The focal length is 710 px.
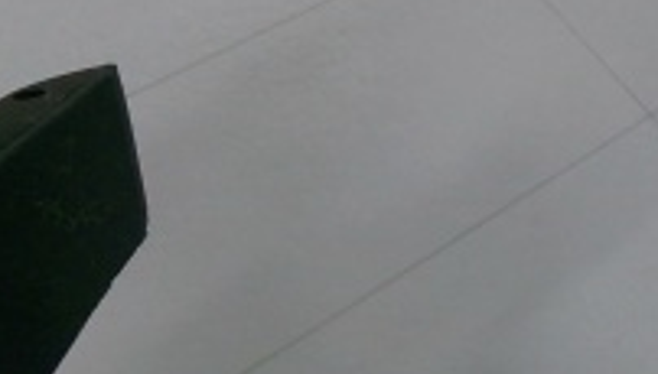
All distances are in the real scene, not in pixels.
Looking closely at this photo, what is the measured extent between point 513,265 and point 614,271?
0.028 meters

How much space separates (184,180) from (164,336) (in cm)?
4.5

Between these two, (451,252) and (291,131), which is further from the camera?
(291,131)

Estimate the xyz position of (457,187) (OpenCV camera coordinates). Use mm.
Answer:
(38, 0, 203)

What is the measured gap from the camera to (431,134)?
0.693 feet

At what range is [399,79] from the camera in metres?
0.221

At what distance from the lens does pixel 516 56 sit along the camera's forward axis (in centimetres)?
22.0

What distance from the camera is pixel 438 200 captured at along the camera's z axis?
202 millimetres

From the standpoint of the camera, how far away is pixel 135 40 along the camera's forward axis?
235mm

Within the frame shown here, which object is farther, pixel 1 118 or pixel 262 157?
pixel 262 157

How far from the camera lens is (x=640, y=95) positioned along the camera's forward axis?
0.211 meters

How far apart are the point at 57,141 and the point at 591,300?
150 millimetres

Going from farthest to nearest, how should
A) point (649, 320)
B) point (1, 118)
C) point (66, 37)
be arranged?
point (66, 37), point (649, 320), point (1, 118)

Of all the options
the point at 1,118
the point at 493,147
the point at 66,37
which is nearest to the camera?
the point at 1,118

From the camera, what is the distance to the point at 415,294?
19.1 cm

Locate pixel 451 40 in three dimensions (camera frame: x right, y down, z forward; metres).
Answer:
(0.040, -0.048, 0.225)

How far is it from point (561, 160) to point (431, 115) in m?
0.042

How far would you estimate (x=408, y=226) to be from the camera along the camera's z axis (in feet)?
0.655

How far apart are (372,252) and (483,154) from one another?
4.5 cm

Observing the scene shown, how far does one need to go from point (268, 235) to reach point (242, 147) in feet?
0.096

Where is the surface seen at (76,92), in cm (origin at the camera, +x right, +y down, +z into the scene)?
(-2.7, -1.1, 8.3)

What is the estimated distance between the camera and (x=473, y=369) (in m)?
0.181

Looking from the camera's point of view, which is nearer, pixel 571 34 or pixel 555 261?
pixel 555 261
